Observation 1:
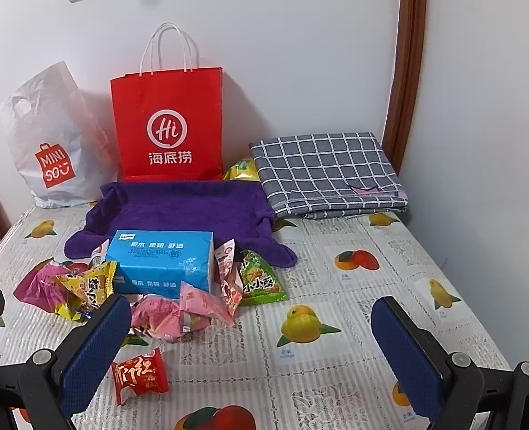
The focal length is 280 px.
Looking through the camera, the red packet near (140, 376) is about 24 cm away.
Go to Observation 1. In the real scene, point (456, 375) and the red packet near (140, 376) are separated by 29 cm, point to point.
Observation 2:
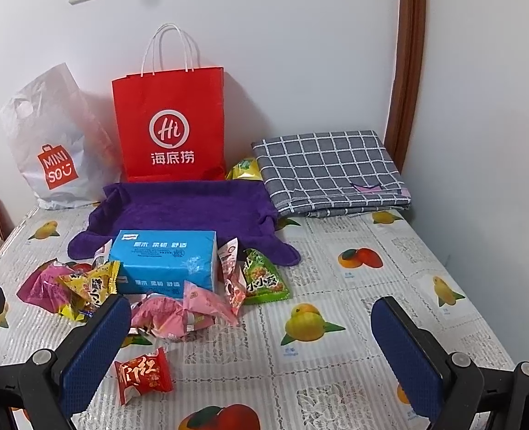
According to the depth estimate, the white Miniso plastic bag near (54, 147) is 46 cm from the camera.
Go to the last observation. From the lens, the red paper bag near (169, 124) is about 53 cm away.
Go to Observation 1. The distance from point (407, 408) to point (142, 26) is 81 cm.
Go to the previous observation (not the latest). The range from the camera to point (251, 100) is 64 cm.
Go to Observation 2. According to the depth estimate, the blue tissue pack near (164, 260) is 35 cm from the camera.
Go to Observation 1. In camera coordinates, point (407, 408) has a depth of 24 cm.
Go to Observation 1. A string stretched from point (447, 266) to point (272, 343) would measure 50 cm.
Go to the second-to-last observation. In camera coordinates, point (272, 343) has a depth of 32 cm.
